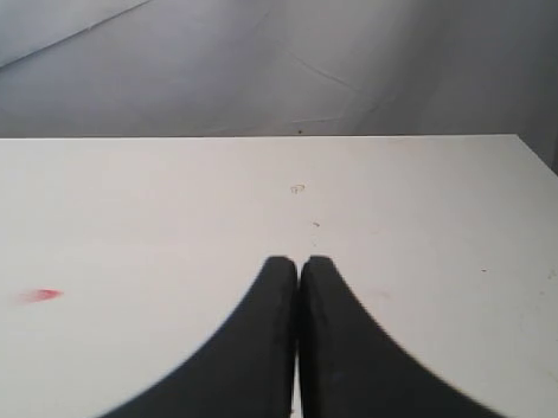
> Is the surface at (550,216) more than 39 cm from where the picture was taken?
Yes
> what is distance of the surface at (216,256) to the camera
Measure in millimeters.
489 mm
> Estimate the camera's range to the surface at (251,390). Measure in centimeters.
7.0 cm
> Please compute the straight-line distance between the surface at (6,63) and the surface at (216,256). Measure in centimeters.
64.1 cm
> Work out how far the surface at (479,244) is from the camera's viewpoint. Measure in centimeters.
50.9 cm
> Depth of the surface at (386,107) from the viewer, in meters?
1.005 m
